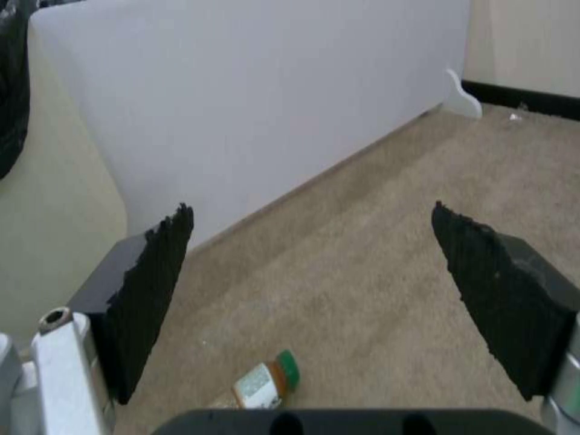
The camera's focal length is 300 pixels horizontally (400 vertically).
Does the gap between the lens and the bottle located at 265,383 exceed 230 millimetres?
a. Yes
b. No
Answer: a. Yes
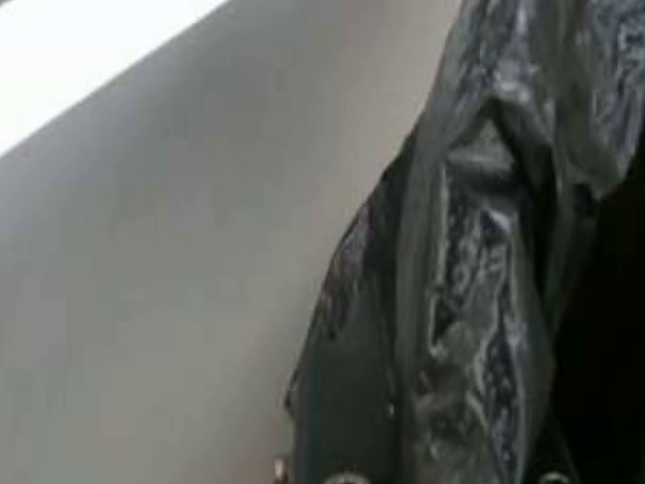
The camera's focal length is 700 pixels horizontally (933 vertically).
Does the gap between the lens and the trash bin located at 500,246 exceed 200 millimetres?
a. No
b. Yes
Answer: a. No
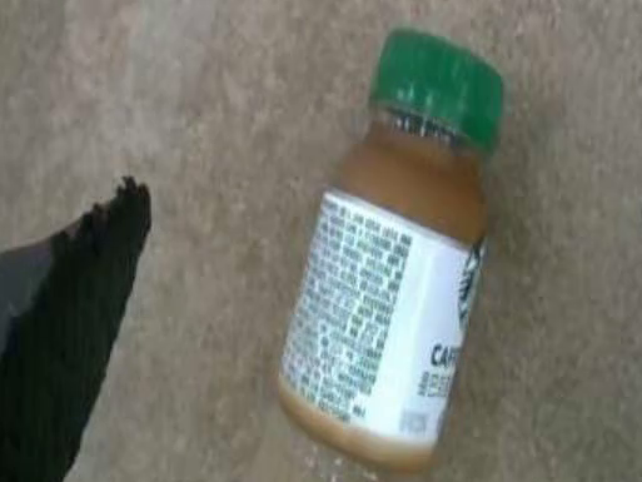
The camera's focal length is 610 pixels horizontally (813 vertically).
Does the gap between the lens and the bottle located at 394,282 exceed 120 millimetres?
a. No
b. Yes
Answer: b. Yes
